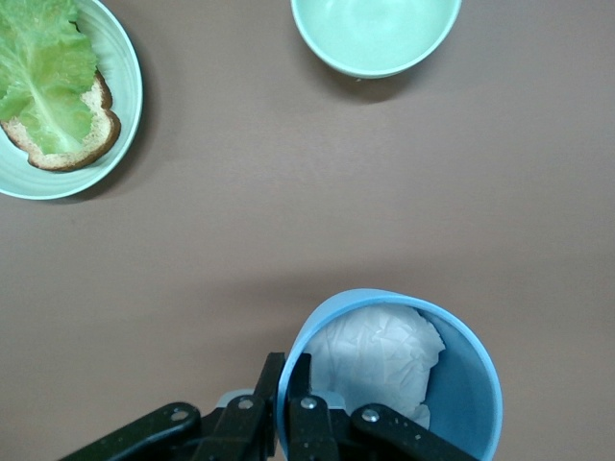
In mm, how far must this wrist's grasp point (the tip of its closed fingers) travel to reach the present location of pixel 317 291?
200

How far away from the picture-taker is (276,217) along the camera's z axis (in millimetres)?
359

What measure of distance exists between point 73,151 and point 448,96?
0.331 metres

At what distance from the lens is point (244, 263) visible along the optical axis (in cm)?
36.4

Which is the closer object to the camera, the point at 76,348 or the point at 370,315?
the point at 370,315

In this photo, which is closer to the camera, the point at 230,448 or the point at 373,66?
the point at 230,448

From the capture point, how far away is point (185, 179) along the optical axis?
359 mm

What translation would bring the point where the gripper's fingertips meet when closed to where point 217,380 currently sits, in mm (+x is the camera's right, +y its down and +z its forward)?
(-83, 85, 210)

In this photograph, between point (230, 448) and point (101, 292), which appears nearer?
point (230, 448)

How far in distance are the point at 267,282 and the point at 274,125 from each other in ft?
0.497

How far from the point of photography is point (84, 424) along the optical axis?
383 mm

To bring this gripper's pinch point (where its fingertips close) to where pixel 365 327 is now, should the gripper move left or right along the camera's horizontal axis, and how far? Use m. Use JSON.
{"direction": "right", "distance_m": 0.036}

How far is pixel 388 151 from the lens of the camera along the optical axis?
35.1 cm

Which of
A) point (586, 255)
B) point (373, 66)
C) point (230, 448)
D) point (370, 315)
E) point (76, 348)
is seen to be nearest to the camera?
point (230, 448)

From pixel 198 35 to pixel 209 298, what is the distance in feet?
0.826

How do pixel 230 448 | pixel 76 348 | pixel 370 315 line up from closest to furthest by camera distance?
pixel 230 448
pixel 370 315
pixel 76 348

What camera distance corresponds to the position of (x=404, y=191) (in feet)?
1.159

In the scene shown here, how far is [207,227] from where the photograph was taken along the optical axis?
0.362 m

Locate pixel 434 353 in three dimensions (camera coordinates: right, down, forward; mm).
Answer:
(58, 56, 174)

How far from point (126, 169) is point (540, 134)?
1.297 feet

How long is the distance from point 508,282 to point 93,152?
16.19 inches

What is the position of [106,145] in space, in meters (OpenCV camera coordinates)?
(-0.190, -0.083, 0.344)

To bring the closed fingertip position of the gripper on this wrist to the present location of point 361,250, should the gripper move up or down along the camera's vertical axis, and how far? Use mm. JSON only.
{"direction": "up", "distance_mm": 47}

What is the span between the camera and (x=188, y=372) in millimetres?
374

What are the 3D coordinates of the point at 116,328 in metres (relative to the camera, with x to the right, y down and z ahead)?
(-0.196, 0.095, 0.373)

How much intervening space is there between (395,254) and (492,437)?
22.8 centimetres

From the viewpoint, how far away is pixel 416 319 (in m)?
0.175
